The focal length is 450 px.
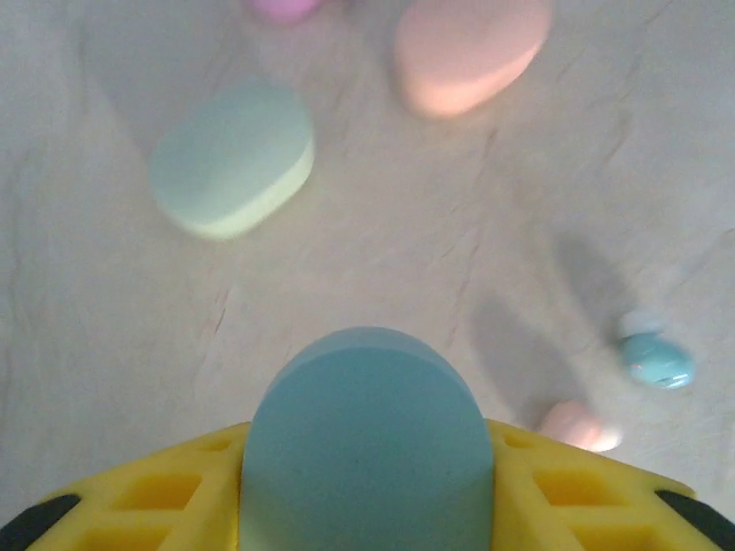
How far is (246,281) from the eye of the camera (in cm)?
16.5

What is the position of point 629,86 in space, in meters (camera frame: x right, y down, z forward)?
(0.110, -0.078, 0.182)

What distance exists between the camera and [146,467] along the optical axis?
6.9 cm

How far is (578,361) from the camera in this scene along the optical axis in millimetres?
159

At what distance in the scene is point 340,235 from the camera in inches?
6.65

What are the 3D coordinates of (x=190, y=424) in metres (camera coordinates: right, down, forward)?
(-0.059, 0.051, 0.155)

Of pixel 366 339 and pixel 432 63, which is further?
pixel 432 63

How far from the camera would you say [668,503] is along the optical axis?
58mm

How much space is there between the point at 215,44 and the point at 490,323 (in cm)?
15.9

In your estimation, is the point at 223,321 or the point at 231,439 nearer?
the point at 231,439

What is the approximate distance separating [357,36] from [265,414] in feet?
0.560

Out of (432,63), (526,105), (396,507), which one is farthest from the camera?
(526,105)

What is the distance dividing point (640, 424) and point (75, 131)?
0.784 feet

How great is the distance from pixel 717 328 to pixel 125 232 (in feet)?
0.724

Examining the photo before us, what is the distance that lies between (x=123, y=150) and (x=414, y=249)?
0.121 meters

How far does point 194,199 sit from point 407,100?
0.304 ft

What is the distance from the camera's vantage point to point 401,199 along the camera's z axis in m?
0.172

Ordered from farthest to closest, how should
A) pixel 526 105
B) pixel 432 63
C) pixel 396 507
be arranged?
1. pixel 526 105
2. pixel 432 63
3. pixel 396 507

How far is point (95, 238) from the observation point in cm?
16.9

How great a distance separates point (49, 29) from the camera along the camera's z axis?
189 millimetres

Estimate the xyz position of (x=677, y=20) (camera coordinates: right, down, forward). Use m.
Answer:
(0.134, -0.109, 0.189)

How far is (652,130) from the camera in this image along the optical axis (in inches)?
7.00

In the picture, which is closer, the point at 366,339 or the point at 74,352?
the point at 366,339
